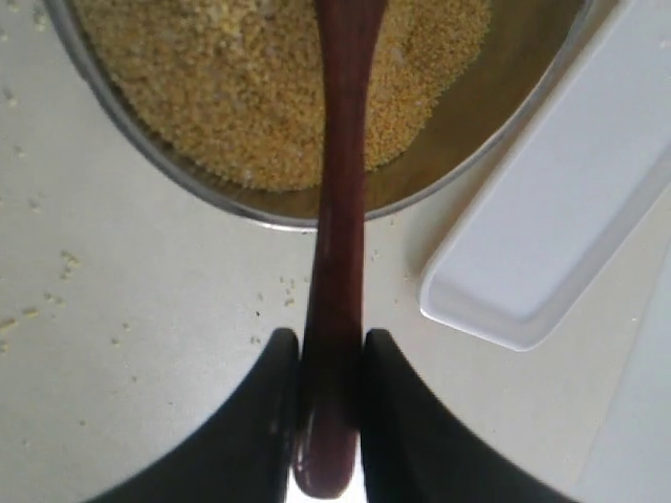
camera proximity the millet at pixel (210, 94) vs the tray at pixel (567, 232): The millet.
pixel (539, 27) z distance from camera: 0.14m.
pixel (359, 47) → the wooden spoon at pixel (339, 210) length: 0.03m.
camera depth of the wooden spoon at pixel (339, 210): 0.11m.
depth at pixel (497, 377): 0.41m.
